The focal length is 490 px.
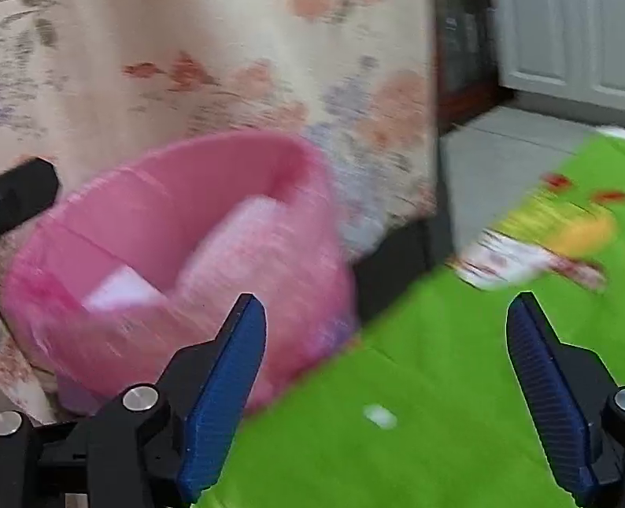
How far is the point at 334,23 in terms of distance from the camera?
1.723 feet

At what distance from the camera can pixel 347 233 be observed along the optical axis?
0.648 metres

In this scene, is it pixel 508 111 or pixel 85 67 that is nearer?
pixel 85 67

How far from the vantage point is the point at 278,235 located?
0.824 feet

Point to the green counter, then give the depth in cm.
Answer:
(461, 492), 18.8 cm

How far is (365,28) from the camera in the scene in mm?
551

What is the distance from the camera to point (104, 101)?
441mm

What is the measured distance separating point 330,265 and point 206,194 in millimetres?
184

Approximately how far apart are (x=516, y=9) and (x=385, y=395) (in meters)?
1.855

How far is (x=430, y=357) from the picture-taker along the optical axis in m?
0.256

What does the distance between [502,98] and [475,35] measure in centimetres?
32.1

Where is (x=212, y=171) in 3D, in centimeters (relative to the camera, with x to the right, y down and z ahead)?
(-8.9, -7.1, 42.2)

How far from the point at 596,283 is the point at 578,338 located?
0.047 m

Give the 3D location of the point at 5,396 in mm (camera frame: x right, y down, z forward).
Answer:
(-313, 153, 406)

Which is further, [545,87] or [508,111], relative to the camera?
[508,111]

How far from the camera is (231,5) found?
0.422 m

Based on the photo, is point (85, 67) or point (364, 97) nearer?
point (85, 67)

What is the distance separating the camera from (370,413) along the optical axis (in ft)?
0.785
